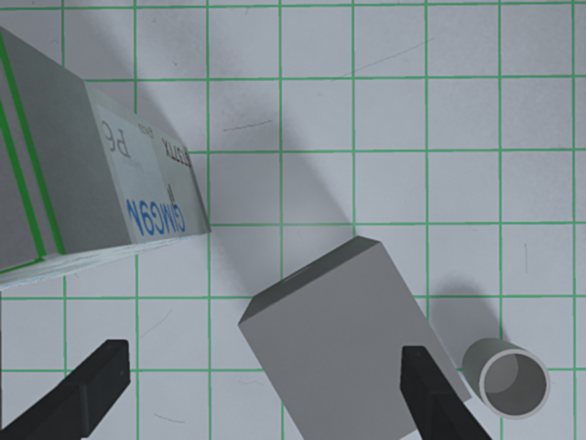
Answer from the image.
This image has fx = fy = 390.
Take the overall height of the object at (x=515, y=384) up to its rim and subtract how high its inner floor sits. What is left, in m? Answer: 0.020
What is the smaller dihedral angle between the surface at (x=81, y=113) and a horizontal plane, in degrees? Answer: 90
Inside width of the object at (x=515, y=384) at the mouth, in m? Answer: 0.028
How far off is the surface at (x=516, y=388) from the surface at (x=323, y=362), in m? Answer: 0.112
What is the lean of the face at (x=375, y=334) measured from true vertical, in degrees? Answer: 90
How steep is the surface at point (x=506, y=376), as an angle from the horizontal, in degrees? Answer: 0
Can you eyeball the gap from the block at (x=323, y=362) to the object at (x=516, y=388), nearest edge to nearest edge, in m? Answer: 0.017
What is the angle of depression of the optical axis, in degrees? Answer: 89
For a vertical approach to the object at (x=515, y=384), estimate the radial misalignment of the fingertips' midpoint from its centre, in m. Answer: 0.112
